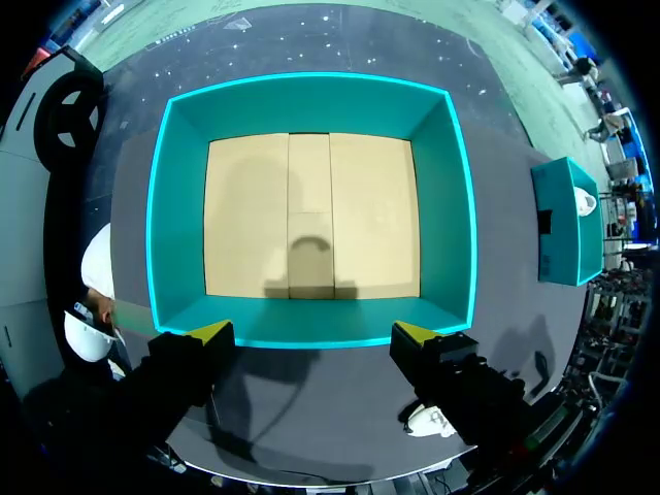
From the lens, pixel (142, 164) is about 31.7 centimeters away.
As far as I can tell, pixel (392, 361) is 33.8 centimeters from the camera.
Pixel (430, 311) sits 25.4 centimeters from the camera.
The vector from pixel (297, 223) to pixel (244, 245) has a length of 8.9 centimeters.
The depth of pixel (175, 216) is 24.2 centimeters.
As far as I can tell, pixel (297, 223) is 32.7 centimeters from the camera.
The distance separating pixel (430, 311) and pixel (175, 216) is roughly 36.1 centimeters.
Relative to the camera, pixel (263, 374) sits at a depth of 33.2 centimeters.
